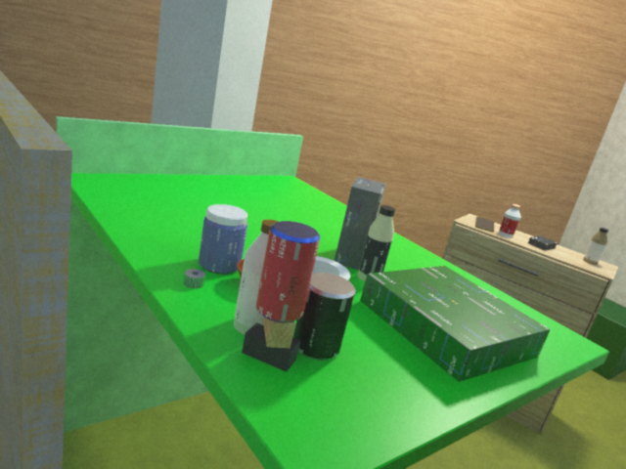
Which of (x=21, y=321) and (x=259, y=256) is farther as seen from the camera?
(x=259, y=256)

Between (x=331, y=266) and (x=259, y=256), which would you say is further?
(x=331, y=266)

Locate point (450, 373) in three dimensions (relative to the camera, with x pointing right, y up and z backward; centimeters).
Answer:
(20.9, -21.2, -75.4)

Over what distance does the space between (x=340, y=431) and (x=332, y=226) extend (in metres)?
0.740

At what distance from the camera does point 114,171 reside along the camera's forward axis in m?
1.329

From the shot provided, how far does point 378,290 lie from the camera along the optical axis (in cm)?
88.2

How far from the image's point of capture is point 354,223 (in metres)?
1.026

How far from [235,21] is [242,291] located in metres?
1.406

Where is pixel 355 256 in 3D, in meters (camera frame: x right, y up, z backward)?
(0.090, -0.047, -1.048)

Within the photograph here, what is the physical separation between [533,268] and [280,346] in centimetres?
153.9

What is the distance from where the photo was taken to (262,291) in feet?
2.124

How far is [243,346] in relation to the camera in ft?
2.283

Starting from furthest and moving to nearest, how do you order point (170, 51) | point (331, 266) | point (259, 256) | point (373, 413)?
point (170, 51), point (331, 266), point (259, 256), point (373, 413)

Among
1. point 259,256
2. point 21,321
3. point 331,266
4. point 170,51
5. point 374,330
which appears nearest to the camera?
point 21,321

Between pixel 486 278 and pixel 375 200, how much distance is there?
3.971ft

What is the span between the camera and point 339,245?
1048 millimetres

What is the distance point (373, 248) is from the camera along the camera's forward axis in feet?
3.231

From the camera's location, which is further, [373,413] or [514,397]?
[514,397]

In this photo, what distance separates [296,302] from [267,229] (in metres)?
0.120

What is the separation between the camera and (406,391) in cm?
69.6

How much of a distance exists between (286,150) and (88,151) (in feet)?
2.011

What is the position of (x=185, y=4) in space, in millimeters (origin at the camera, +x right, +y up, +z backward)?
(-526, 950, -2045)

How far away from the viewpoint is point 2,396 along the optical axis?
33.0 cm
